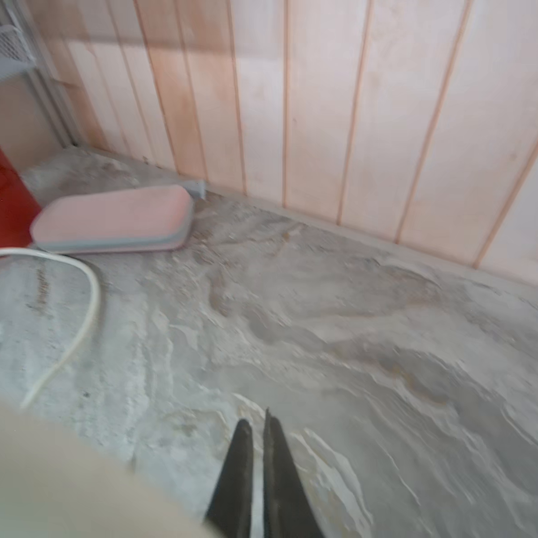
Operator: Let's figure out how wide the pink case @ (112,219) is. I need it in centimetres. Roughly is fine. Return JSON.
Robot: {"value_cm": 7}
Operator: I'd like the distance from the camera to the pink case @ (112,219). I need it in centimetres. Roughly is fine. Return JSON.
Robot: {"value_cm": 33}
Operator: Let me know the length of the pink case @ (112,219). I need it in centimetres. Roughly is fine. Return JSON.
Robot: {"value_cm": 18}
